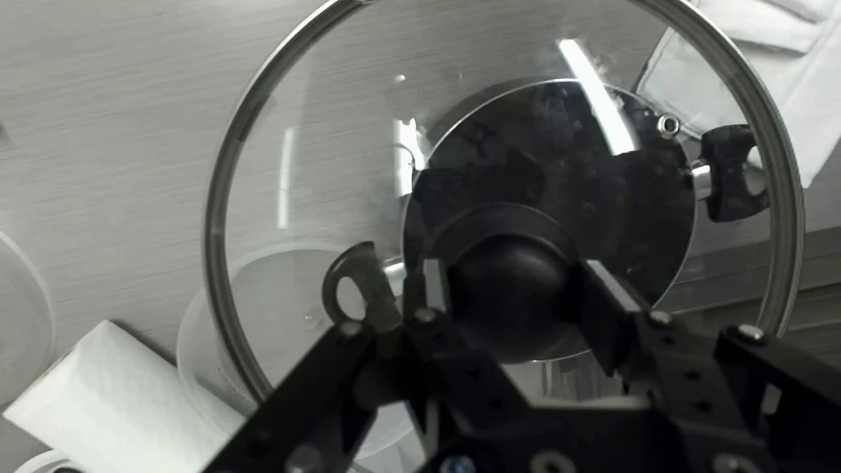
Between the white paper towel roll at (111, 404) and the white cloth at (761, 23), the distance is 27 inches.
